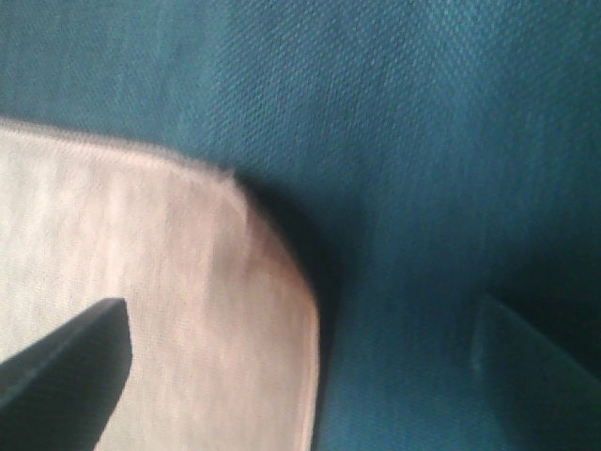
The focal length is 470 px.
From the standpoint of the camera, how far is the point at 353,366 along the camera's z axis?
5.19 inches

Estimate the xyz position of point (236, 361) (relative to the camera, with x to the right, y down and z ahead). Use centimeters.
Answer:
(-1.9, 4.5, 13.8)

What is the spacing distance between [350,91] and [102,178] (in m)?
0.083

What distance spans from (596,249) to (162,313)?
0.119m

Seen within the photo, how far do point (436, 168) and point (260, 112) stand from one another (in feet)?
0.169

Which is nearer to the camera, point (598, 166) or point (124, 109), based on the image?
point (598, 166)

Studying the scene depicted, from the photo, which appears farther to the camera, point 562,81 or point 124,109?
point 124,109

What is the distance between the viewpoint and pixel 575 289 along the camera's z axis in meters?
0.112

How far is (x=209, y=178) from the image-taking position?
0.463 ft

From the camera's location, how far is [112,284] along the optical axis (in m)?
0.152

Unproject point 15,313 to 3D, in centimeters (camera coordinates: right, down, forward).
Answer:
(-10.1, 3.7, 16.7)

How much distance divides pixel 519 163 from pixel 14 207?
15.9 cm

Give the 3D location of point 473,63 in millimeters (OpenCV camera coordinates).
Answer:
(42, -36, 115)

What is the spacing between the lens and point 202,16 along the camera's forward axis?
0.456 ft

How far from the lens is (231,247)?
137 mm

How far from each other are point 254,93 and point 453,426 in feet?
0.341

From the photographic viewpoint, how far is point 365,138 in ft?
0.412

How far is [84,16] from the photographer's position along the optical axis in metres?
0.153

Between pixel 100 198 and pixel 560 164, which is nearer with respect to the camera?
pixel 560 164

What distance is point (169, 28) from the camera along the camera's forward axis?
0.469 ft
